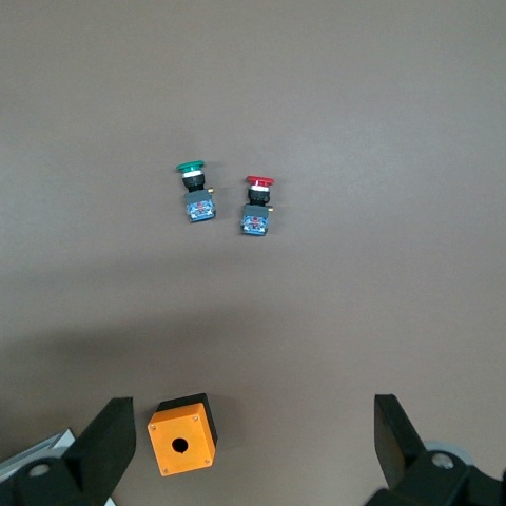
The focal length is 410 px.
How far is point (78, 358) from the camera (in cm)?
59.4
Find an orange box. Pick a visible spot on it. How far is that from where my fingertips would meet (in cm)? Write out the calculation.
Where the fingertips would meet: at (254, 403), depth ≈ 16.4 cm
Orange box: at (182, 434), depth ≈ 54.6 cm
Ahead = object depth - fingertip depth = 54.6 - 16.4 = 38.2 cm
Right of the fingertips ≈ -12.2 cm
Down from the fingertips ≈ 18.3 cm
Total distance = sqrt(ahead^2 + right^2 + down^2) = sqrt(38.2^2 + (-12.2)^2 + 18.3^2) = 44.1 cm
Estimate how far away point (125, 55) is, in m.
0.54
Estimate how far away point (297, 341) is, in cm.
59.8
